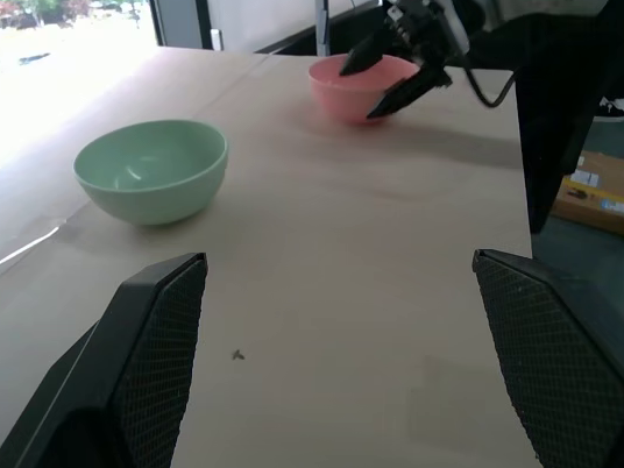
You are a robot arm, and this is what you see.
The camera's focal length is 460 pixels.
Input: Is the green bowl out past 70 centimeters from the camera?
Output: nope
